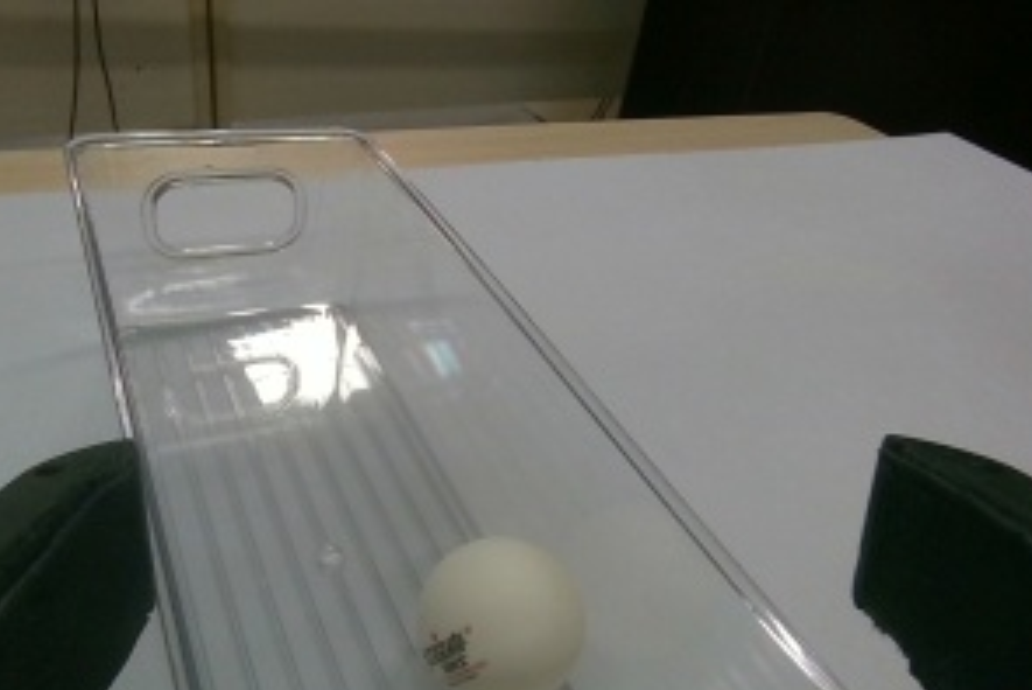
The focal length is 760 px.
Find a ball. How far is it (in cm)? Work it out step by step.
Pixel: (498, 621)
Edges: (421, 623), (582, 623)
Size in pixels = 582 - 421 = 161 px
True size ≈ 3.7 cm
Depth = focal length * true size / size in pixels = 760 * 3.7 / 161 = 17.5 cm
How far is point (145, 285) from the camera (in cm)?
27.5
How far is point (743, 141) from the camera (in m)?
0.585
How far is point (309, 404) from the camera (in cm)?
26.4
